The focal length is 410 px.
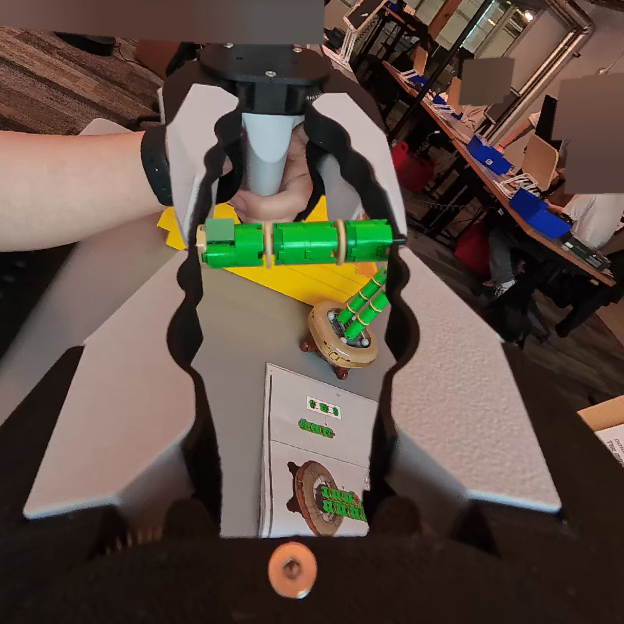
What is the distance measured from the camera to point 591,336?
414.5cm

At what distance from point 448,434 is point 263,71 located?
0.669ft

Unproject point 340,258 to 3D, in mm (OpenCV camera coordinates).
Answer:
(10, -20, 149)

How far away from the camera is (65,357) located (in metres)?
0.087

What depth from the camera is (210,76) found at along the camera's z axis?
0.204 meters

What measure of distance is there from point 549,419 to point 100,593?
73mm

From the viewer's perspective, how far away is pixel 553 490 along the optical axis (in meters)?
0.066

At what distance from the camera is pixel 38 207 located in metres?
0.340

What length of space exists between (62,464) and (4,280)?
14.62 inches

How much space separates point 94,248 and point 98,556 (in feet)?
1.563

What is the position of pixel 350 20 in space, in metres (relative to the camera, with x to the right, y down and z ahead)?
(0.182, -1.407, 1.889)

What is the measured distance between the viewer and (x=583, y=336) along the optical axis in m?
3.985

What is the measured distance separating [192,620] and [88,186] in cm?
37.7

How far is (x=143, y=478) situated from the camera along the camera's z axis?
66 mm

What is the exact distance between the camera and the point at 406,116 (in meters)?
3.165

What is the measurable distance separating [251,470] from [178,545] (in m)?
0.367

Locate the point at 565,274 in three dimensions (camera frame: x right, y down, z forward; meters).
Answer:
(1.626, -0.260, 2.712)

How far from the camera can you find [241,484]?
1.262ft
